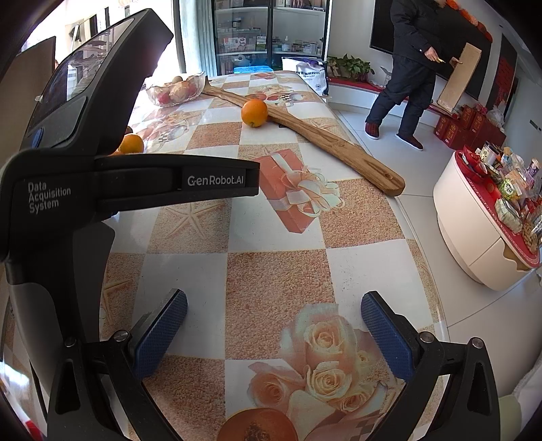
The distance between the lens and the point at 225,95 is 31.3 centimeters.
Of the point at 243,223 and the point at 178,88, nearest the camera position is the point at 243,223.
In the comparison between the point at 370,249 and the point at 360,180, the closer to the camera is the point at 370,249.
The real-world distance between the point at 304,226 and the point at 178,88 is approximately 34.6 centimeters.
